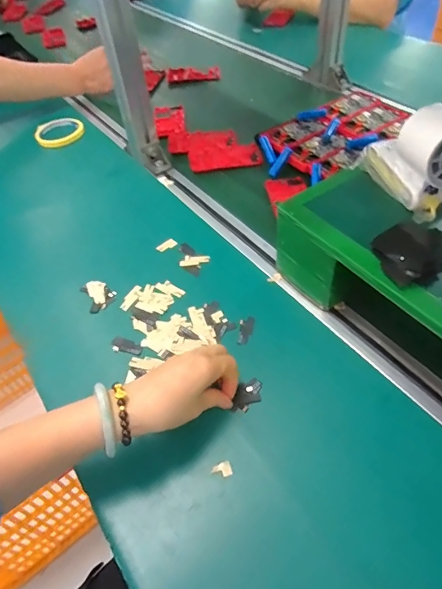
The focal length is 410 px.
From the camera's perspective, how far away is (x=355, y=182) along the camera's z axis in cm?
46.5

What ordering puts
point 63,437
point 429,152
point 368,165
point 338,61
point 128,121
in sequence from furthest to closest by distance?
point 338,61, point 128,121, point 368,165, point 429,152, point 63,437

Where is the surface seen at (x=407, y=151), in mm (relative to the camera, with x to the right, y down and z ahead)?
(177, -136, 390)

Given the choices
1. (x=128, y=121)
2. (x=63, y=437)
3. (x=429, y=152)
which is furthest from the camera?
(x=128, y=121)

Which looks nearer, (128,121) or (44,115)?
(128,121)

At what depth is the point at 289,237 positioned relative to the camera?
45.8 cm

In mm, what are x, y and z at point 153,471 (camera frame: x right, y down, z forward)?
(-69, 182, 421)

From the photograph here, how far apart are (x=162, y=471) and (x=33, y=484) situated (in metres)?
0.133

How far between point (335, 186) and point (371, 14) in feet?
2.748

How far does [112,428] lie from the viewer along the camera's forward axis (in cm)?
33.1

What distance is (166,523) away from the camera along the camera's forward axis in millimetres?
424

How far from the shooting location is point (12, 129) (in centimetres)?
86.5

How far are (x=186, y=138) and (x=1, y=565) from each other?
0.932m

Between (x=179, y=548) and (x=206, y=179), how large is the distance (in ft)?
1.768

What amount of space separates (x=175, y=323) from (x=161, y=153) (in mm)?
347

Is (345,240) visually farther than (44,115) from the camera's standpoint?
No

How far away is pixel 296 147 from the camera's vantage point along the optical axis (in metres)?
0.677

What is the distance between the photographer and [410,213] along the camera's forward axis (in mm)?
420

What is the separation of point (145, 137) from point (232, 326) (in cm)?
38.0

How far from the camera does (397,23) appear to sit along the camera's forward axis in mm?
1236

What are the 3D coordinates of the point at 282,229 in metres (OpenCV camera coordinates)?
(0.069, -0.073, 0.461)

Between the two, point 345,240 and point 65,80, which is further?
point 65,80

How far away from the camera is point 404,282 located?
359mm
